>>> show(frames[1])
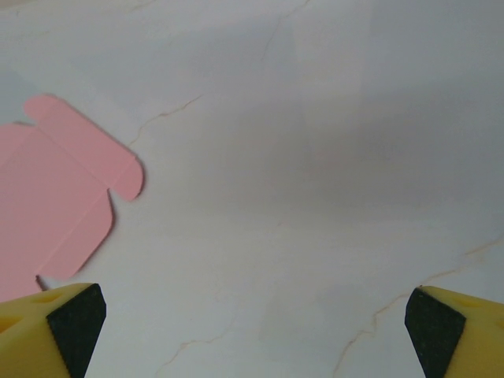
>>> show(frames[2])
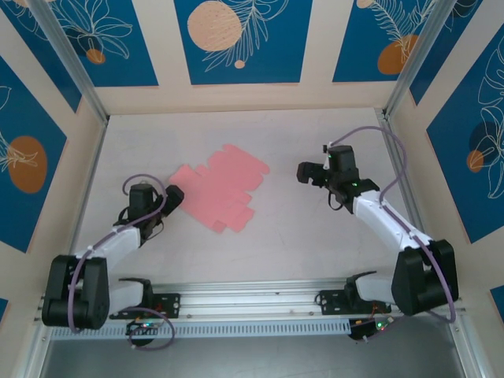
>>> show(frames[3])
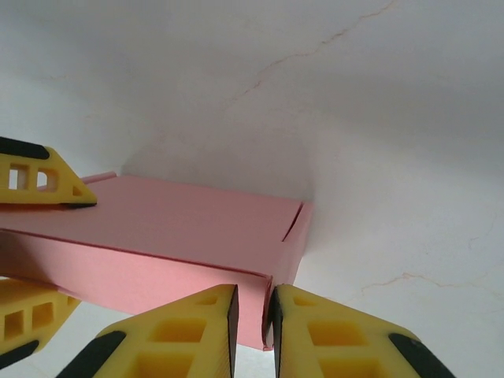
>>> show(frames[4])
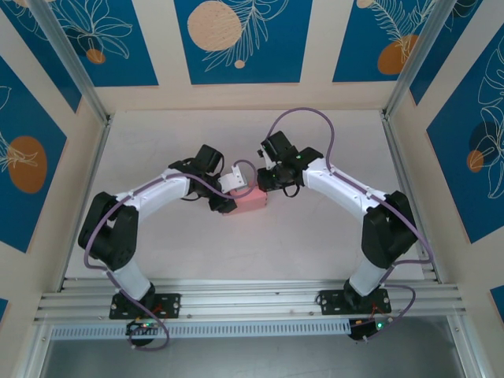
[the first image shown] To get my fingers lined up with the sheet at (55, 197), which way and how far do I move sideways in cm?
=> 20.0 centimeters left
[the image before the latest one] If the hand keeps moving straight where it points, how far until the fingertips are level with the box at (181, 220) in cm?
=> 5.5 centimeters
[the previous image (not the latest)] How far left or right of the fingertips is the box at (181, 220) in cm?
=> 3.5 centimeters left
